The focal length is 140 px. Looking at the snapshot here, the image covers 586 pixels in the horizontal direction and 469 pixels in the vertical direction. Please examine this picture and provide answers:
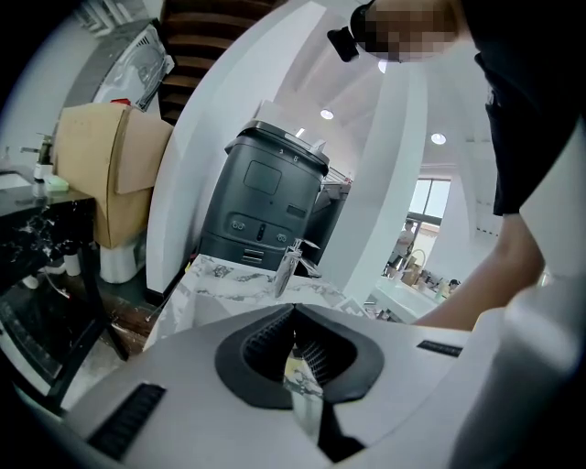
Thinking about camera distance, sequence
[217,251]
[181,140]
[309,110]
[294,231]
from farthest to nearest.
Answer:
[309,110], [294,231], [217,251], [181,140]

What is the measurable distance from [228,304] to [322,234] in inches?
33.88

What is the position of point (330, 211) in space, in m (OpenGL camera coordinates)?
(0.279, 0.192, -1.010)

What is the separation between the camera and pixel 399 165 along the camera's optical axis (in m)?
0.458

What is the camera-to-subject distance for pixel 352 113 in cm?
392.9

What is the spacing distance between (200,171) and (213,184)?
1.198ft

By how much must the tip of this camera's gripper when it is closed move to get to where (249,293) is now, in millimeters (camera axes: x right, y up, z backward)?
(-120, -94, -223)

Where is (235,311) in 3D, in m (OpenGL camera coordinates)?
(-0.137, -0.181, -0.294)

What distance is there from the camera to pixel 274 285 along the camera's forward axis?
0.355 meters

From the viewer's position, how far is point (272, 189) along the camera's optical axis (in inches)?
25.09

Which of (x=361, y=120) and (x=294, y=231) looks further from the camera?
(x=361, y=120)

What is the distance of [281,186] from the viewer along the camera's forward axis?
64.9 cm

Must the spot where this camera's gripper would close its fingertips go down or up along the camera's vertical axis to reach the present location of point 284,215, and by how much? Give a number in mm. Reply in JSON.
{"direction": "up", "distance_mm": 161}

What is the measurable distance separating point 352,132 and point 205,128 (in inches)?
235.92

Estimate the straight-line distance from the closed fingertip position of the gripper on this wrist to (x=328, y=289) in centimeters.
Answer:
39.5

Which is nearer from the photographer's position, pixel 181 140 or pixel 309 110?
pixel 181 140

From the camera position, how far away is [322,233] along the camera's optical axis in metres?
1.039

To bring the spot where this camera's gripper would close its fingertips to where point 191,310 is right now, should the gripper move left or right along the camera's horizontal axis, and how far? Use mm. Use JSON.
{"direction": "left", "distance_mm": 212}

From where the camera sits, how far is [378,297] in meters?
0.633

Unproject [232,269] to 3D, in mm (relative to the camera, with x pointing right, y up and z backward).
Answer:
(-162, -88, -346)

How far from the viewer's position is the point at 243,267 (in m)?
0.369

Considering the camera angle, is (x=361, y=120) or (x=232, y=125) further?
(x=361, y=120)

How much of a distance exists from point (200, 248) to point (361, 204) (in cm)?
82.6

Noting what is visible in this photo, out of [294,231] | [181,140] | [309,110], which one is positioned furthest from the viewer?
[309,110]

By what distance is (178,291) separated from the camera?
18.7 cm

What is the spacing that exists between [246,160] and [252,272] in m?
0.500

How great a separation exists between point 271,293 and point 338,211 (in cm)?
79.3
